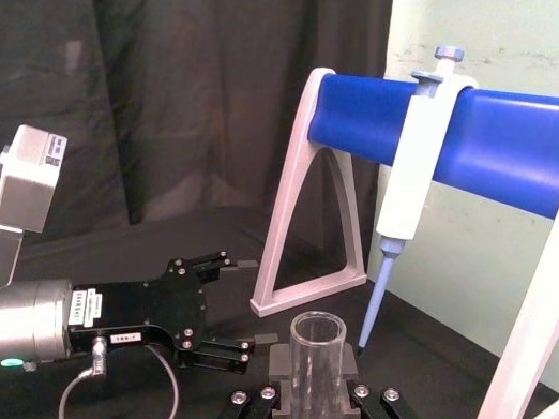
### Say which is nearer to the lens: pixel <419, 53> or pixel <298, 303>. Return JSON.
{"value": "pixel <298, 303>"}

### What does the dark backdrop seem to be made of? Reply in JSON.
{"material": "fabric"}

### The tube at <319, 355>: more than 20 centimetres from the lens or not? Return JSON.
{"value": false}

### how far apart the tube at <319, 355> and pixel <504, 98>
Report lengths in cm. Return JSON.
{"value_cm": 23.1}

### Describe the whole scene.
A gripper at the bottom edge holds a clear, open cylindrical container over a black surface, while another robot arm with a black gripper reaches in from the left. On the right, a white and blue pipette hangs from a thick blue bar on a pale stand. A dark curtain and a pale wall are behind them.

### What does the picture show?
It shows a lab-like robot setup with two grippers, a clear cylindrical container and a pipette hanging on a stand.

